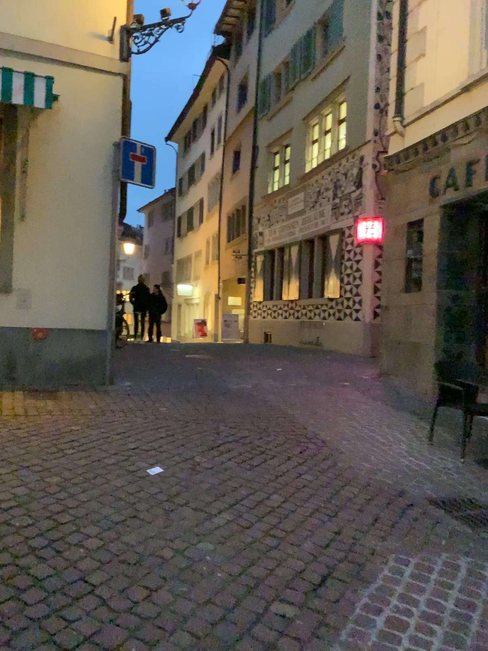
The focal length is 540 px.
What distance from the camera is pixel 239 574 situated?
2.57 meters

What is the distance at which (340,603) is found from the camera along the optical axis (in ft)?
7.90

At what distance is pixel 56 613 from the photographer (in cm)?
214

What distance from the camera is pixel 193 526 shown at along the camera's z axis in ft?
9.83

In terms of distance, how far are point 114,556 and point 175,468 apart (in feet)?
4.24

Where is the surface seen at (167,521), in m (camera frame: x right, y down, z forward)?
(-0.42, 1.14, 3.02)

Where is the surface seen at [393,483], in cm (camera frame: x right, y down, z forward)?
(113, 123, 403)

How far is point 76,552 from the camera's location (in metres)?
2.60

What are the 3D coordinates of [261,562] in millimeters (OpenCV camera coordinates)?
(94, 1219, 2701)

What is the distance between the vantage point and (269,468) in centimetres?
408

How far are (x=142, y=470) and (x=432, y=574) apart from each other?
6.41 feet

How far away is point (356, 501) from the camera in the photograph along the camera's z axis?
11.9 ft

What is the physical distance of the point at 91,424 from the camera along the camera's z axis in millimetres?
4719

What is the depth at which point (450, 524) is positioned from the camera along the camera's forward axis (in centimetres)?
341
